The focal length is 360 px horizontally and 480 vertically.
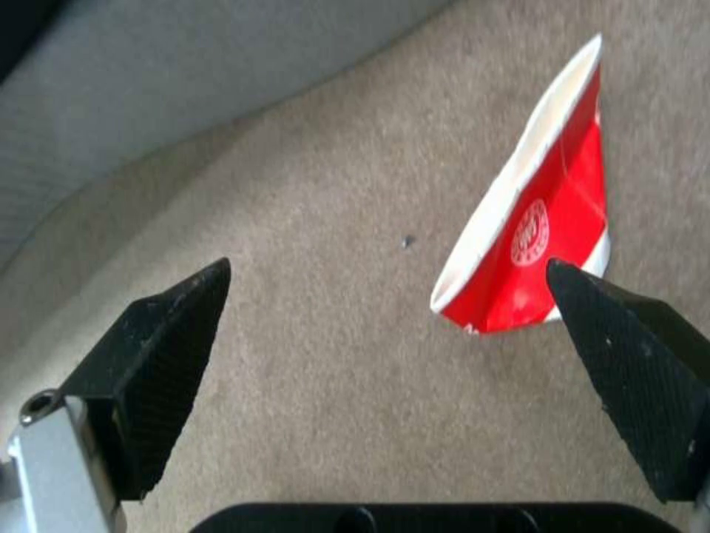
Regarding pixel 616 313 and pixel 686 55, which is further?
pixel 686 55

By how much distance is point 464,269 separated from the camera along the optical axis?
0.238 meters

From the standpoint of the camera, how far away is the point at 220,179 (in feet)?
1.442

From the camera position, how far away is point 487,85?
0.315 metres

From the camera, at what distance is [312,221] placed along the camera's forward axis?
15.04 inches

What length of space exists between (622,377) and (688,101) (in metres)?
0.268

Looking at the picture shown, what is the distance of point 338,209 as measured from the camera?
0.370 metres

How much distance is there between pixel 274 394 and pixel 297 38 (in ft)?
0.889

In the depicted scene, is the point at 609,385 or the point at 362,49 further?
the point at 362,49

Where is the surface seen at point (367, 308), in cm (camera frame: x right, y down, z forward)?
(1.2, 2.9, 35.3)

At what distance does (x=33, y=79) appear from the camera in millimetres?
305

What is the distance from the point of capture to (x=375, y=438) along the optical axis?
0.343 meters

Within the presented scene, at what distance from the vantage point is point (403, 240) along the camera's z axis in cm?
34.0

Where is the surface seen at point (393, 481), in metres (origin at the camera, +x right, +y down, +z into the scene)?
(0.036, 0.148, 0.334)

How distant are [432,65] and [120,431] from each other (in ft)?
1.099

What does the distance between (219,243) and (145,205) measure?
15.9 centimetres

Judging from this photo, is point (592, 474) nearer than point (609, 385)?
No
